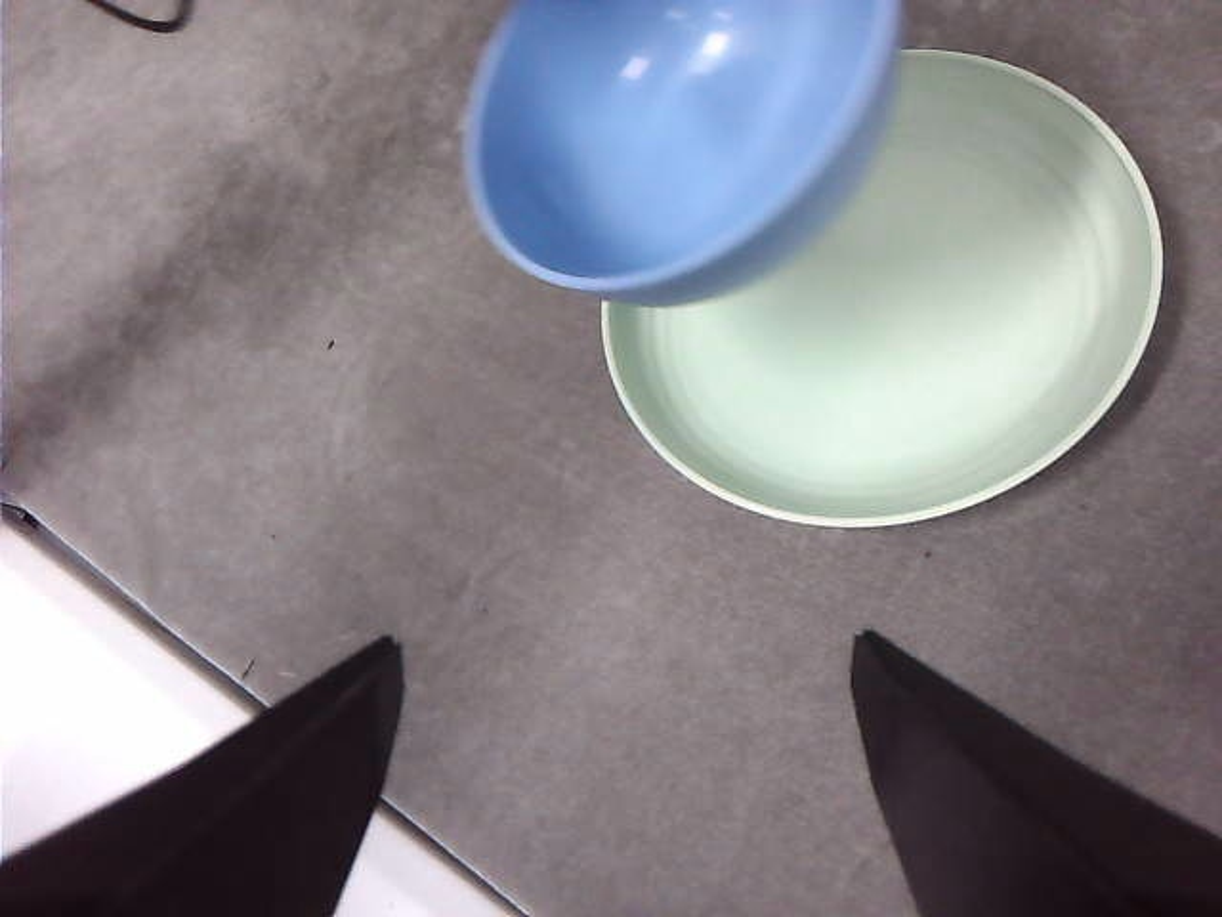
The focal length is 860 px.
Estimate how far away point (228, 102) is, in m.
0.52
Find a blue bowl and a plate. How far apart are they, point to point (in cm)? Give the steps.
Blue bowl: pixel (659, 144), depth ≈ 29.5 cm
Plate: pixel (948, 339), depth ≈ 32.2 cm
Difference across the image ≈ 12.5 cm
Depth difference = 32.2 - 29.5 = 2.7 cm
Distance = √(difference across the image² + depth difference²) = √(12.5² + 2.7²) = 12.8 cm
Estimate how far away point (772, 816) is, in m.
0.29
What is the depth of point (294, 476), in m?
0.41
